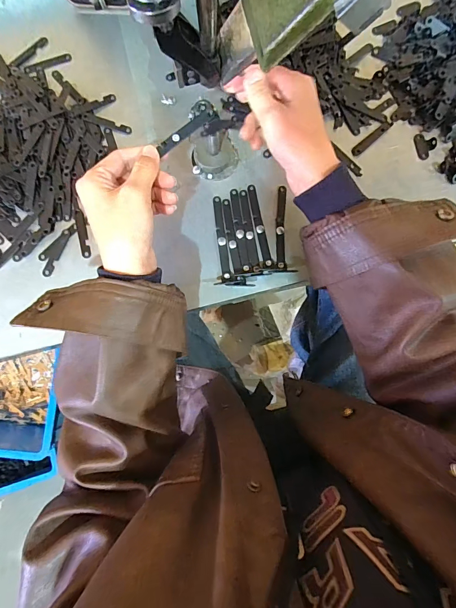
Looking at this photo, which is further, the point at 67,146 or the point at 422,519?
the point at 67,146

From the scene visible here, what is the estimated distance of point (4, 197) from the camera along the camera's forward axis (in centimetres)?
35.6

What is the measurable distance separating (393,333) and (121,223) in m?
0.229

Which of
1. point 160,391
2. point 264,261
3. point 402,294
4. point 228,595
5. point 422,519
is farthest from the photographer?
point 264,261

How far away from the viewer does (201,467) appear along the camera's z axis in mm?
258

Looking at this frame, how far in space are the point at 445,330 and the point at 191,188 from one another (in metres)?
0.268

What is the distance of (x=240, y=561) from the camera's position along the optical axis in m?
0.187

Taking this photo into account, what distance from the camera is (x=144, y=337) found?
0.266 meters

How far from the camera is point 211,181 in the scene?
0.370m

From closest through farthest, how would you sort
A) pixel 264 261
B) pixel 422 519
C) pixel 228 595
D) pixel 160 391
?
pixel 228 595 → pixel 422 519 → pixel 160 391 → pixel 264 261

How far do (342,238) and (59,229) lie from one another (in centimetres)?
27.8

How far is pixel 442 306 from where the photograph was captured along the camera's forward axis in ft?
0.817

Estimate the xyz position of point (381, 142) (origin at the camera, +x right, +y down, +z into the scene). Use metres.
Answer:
(0.165, -0.173, 0.375)

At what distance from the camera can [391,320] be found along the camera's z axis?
0.277 meters

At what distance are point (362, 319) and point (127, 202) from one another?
0.211 meters

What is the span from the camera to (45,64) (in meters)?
0.386

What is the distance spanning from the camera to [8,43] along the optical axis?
1.276 ft

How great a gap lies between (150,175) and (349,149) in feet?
0.742

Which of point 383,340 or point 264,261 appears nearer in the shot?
point 383,340

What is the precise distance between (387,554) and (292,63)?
1.408ft

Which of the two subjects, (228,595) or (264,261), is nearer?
(228,595)

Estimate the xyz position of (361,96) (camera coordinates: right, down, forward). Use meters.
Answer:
(0.144, -0.224, 0.379)

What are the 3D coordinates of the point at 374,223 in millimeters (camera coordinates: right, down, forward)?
(106, -59, 254)
